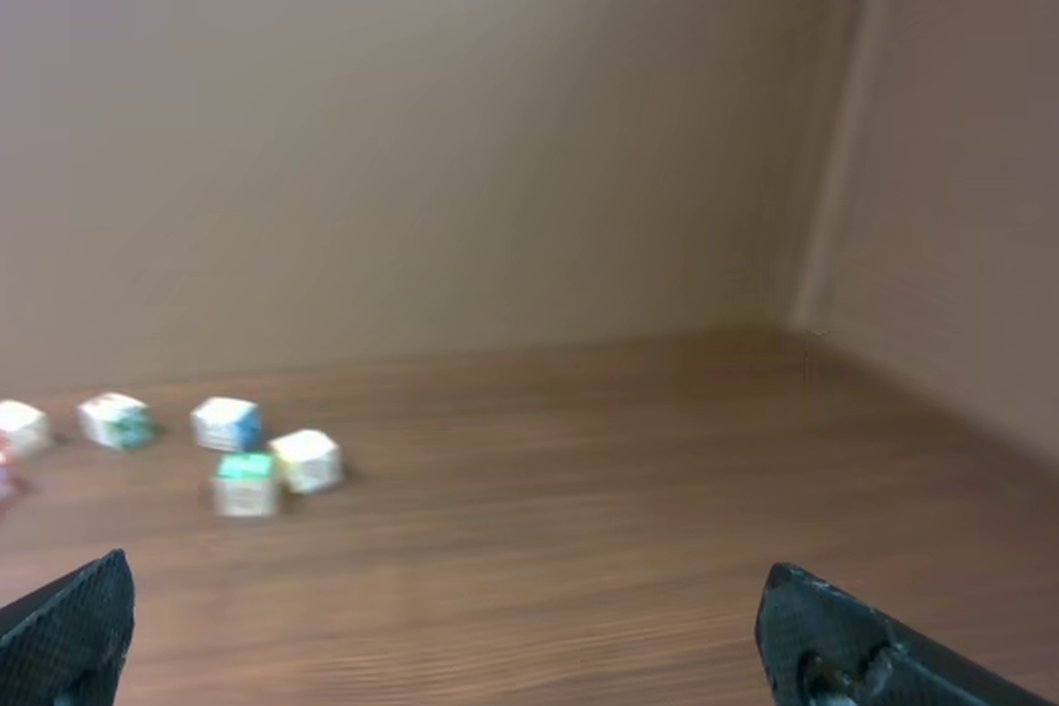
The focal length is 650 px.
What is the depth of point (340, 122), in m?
0.550
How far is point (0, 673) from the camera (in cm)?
6.8
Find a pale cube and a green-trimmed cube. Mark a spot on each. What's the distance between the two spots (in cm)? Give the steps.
Pale cube: pixel (308, 455), depth ≈ 44.0 cm
Green-trimmed cube: pixel (246, 487), depth ≈ 41.6 cm
Difference in the image plane ≈ 3.9 cm
Depth difference = 44.0 - 41.6 = 2.4 cm
Straight-line distance = √(difference in the image plane² + depth difference²) = √(3.9² + 2.4²) = 4.6 cm
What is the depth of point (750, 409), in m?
0.550
